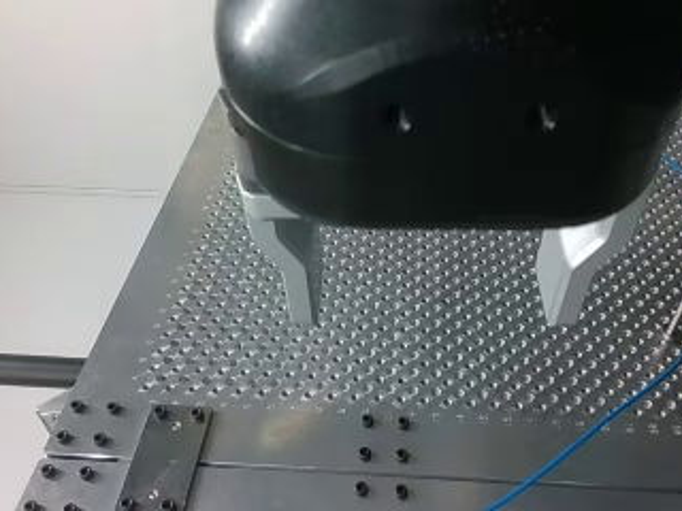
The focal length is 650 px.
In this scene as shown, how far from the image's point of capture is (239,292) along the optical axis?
0.65 m

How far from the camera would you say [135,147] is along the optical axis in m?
1.77

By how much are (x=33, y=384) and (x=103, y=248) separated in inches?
45.49

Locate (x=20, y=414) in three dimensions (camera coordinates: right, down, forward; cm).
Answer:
(-70.0, 34.9, 146.7)

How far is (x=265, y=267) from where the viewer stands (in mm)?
681

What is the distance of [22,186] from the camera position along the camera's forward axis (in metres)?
1.91

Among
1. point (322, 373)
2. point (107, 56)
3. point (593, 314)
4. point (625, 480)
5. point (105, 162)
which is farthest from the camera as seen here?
point (105, 162)

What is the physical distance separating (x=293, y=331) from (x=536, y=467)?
0.815ft

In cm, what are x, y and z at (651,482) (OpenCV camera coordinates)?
(24.0, 17.6, 48.3)

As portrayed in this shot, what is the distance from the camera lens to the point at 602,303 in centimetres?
62.4

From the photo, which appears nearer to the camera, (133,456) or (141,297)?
(133,456)

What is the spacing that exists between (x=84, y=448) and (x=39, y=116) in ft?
4.67

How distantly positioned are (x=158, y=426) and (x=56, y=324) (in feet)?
3.75

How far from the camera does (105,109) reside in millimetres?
1693

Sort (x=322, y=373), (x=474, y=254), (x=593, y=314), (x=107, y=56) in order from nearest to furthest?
(x=322, y=373)
(x=593, y=314)
(x=474, y=254)
(x=107, y=56)

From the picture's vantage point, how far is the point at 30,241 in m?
1.76

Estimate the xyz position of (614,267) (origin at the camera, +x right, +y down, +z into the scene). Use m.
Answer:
(0.287, 0.012, 0.663)

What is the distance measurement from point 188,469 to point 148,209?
56.89 inches

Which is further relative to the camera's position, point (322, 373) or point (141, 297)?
point (141, 297)

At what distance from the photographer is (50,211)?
1.86 m

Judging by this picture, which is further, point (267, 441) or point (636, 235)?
point (636, 235)

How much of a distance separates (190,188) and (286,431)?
1.191 ft

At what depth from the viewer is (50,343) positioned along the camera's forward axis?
1.52 metres
